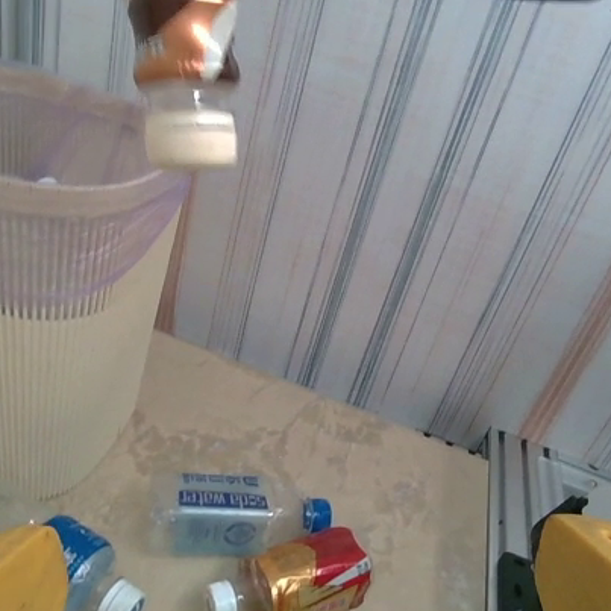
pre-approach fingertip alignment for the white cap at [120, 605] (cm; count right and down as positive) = [-12.2, 28.2]
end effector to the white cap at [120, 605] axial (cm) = 21.5
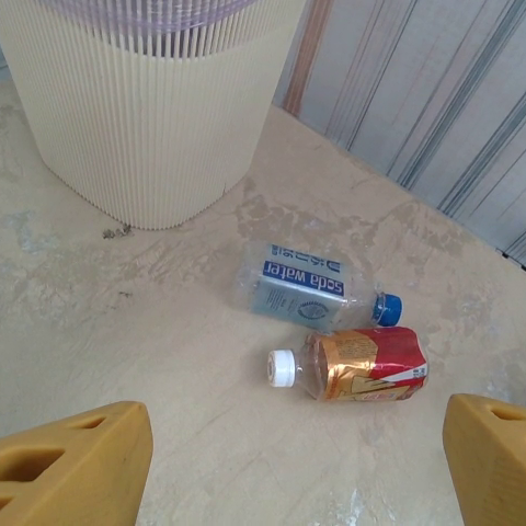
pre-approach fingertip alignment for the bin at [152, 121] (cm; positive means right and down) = [-10.4, -2.6]
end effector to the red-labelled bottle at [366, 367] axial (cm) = 20.4
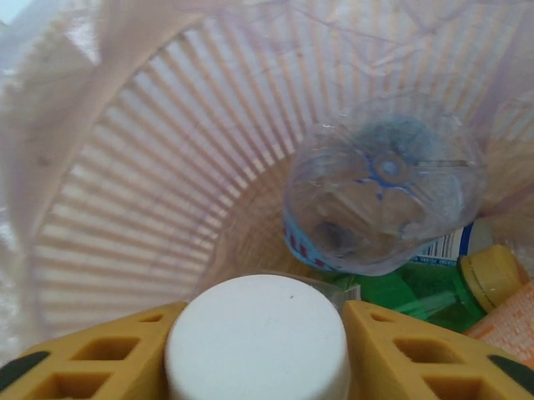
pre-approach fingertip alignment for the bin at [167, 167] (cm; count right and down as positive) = [-3.4, -3.2]
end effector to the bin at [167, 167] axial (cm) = 3.5
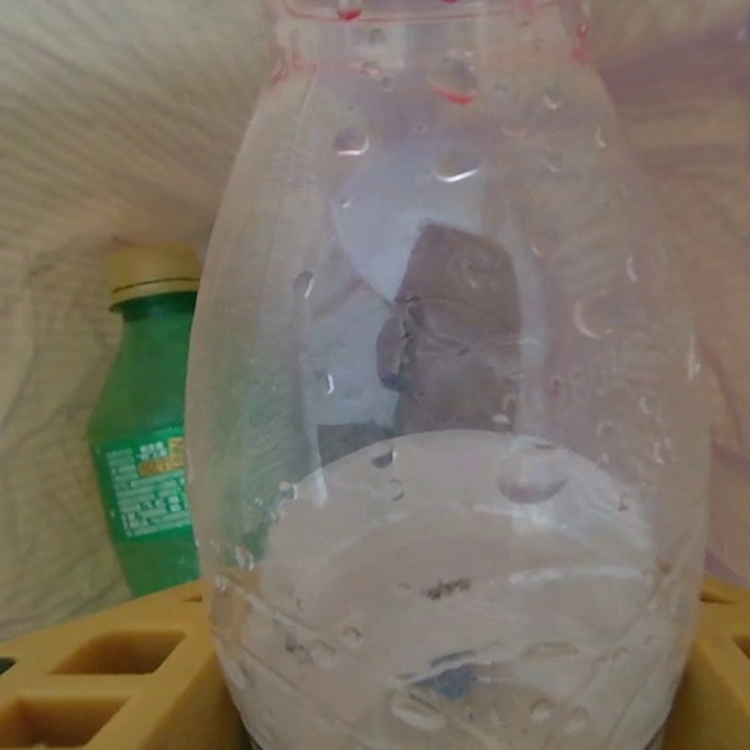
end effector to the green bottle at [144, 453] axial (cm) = 8.6
